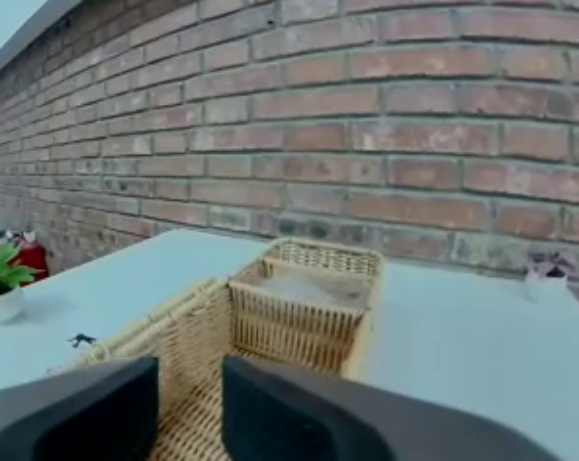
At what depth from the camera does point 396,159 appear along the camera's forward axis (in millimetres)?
479

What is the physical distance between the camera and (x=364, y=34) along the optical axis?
0.437 metres

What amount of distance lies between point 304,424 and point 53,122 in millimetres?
1167

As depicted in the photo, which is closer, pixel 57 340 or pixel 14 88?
pixel 57 340

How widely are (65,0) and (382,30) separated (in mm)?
806

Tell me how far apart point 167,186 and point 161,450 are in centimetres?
59.8

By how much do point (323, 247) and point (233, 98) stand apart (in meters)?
0.365

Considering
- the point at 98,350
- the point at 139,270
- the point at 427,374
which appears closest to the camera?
the point at 98,350

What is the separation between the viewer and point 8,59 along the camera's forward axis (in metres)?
0.736

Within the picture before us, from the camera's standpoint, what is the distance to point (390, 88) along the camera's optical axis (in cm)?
45.2

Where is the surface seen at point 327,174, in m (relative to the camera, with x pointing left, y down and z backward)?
(-0.068, -0.095, -0.524)

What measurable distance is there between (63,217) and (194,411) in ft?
3.437

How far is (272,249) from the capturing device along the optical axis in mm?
338

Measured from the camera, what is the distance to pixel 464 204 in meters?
0.461

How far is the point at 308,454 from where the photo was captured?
0.070 meters

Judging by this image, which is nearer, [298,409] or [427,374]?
[298,409]

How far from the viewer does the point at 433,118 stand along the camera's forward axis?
444mm

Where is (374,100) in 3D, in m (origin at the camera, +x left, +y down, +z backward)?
(-0.143, -0.202, -0.465)

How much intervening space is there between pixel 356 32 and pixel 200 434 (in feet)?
1.830

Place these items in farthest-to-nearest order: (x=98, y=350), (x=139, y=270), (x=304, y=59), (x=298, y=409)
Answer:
(x=304, y=59) → (x=139, y=270) → (x=98, y=350) → (x=298, y=409)

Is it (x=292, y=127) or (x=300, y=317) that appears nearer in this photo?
(x=300, y=317)

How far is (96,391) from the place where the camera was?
66mm

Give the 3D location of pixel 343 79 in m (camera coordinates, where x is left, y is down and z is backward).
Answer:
(-0.099, -0.244, -0.470)
